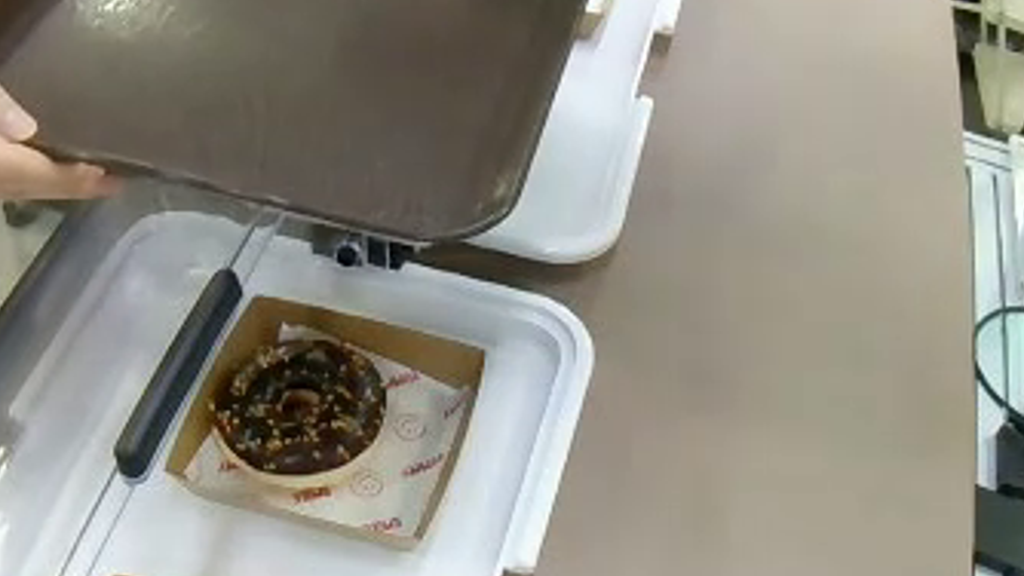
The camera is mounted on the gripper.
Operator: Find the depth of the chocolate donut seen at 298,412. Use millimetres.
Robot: about 591 millimetres
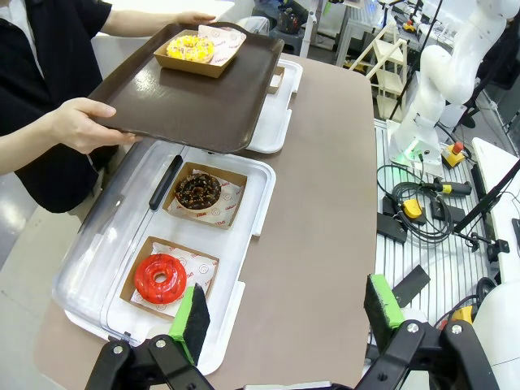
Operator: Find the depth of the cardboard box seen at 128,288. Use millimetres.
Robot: about 468 millimetres
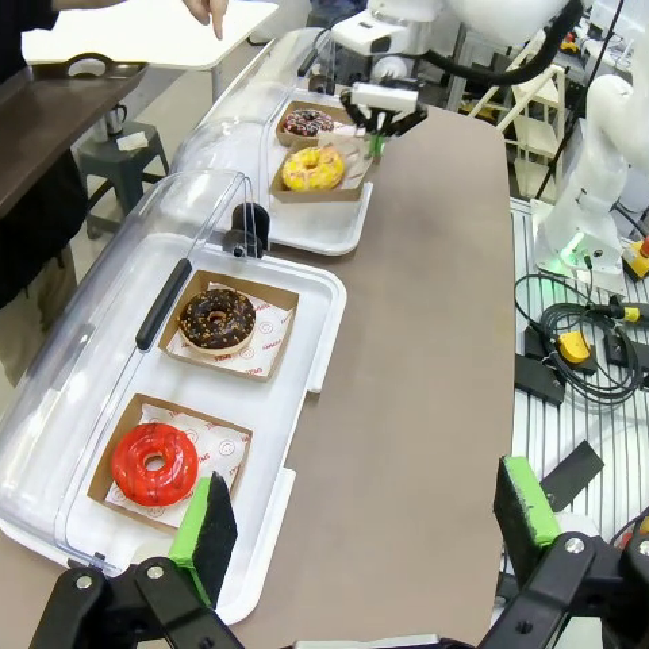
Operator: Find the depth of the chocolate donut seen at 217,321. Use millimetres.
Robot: about 591 millimetres
